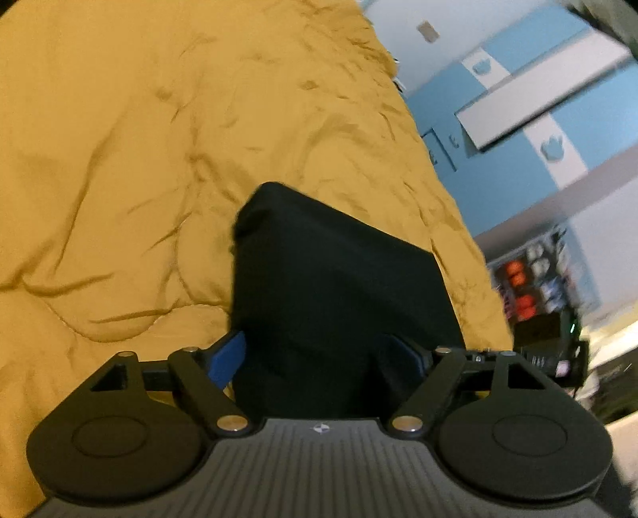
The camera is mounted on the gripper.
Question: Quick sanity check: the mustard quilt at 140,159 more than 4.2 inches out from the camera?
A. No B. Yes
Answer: B.

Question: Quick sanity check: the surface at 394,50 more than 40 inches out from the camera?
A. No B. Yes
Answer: B.

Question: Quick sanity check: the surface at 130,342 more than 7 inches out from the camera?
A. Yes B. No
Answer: B.

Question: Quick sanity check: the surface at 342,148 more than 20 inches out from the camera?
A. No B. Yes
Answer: A.

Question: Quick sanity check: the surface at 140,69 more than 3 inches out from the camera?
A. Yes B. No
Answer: A.

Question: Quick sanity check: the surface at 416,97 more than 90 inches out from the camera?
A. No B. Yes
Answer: A.

